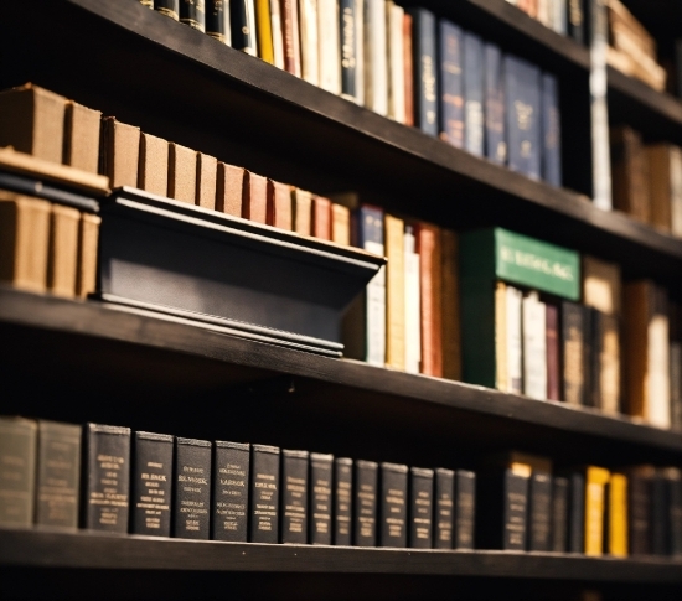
**Question:** Would you mind estimating how wide the black book at [107, 477] is? Answer in a sentence.
**Answer:** In reality, the black book at [107, 477] is 0.06 meters wide.

**Question:** How long is the blue book at [450, 83] in reality? Answer in a sentence.
**Answer:** A ruler laid along the blue book at [450, 83] would read about 0.22 meters.

**Question:** Tell me how wide the book at [424, 71] is. Answer in a sentence.
**Answer:** The real width of the book at [424, 71] is roughly 0.04 meters.

**Question:** Can you estimate how wide the beige book at [394, 293] actually is? Answer in a sentence.
**Answer:** Side to side, the width of the beige book at [394, 293] is about 0.03 meters.

**Question:** For my lab report, what is the width of the blue book at [450, 83]? Answer in a sentence.
**Answer:** The physical width of the blue book at [450, 83] comes out to 0.04 meters.

**Question:** Determine the length of the brown book at [430, 298]. Answer in a sentence.
**Answer:** The span of the brown book at [430, 298] along its longest direction is 0.26 meters.

